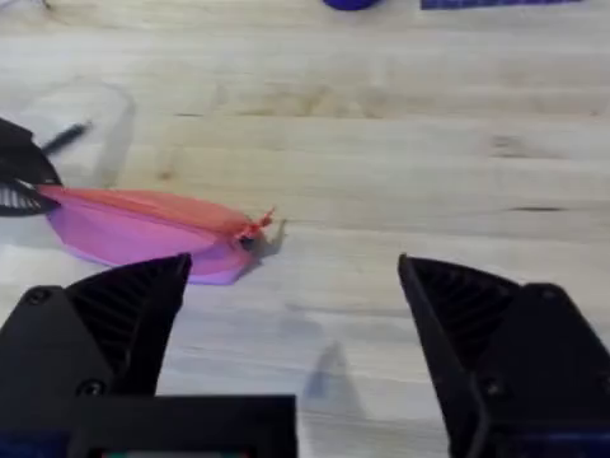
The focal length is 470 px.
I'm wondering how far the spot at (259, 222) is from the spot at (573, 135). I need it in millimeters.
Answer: 346
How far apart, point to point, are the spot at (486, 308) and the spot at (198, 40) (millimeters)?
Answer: 577
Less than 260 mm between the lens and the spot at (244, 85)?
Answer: Nope.
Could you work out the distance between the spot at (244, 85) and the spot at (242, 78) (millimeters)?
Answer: 13
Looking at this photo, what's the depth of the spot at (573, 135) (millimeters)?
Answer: 500
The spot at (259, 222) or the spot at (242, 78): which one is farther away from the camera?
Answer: spot at (242, 78)
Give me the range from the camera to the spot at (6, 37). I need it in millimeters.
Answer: 652
